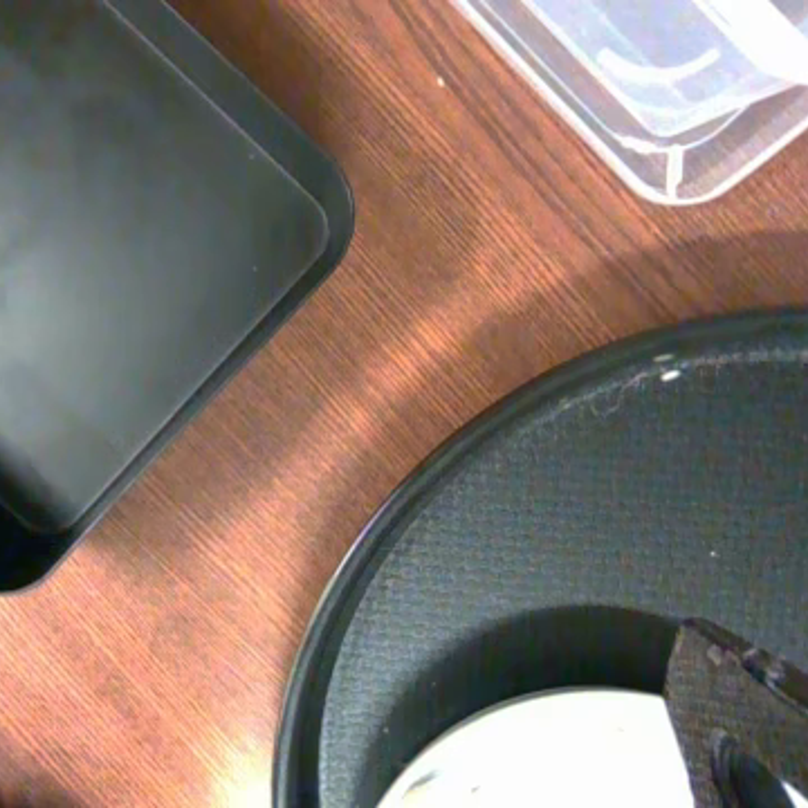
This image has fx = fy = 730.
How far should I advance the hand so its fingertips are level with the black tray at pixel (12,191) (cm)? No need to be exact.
21 cm
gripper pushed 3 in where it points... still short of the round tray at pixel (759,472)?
yes
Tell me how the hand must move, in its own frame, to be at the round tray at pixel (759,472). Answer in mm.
160 mm right, 65 mm down, 156 mm forward
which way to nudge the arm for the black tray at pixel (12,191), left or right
left
